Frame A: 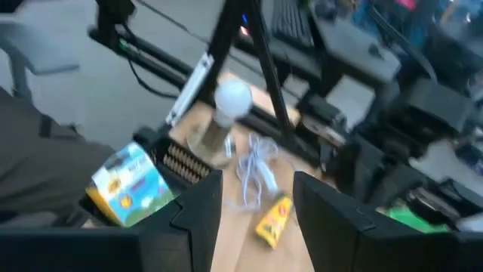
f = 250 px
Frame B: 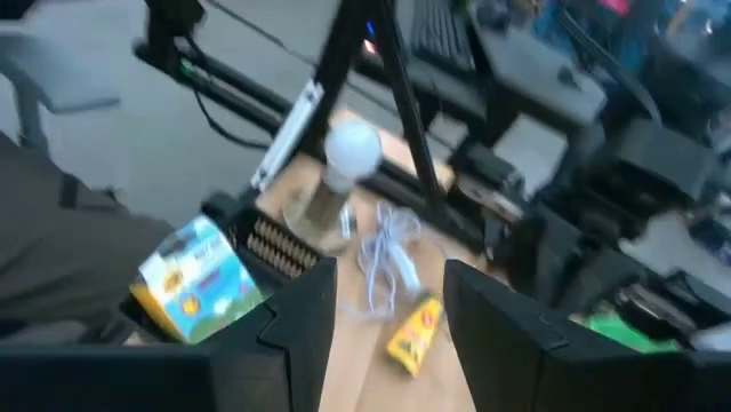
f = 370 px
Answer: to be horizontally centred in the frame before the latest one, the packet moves right.
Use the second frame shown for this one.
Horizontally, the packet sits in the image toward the left.
